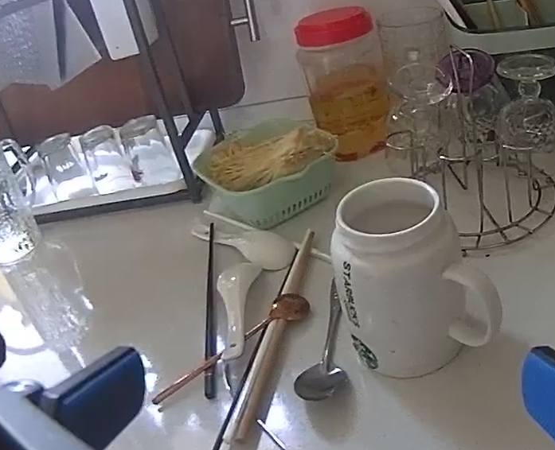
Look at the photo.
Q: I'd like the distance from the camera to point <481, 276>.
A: 0.356 metres
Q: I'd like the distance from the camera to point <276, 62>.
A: 0.777 metres
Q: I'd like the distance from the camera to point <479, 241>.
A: 0.514 metres
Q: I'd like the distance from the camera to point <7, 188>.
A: 0.712 metres
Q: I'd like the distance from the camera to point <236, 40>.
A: 0.711 metres
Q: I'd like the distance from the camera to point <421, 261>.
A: 0.360 metres
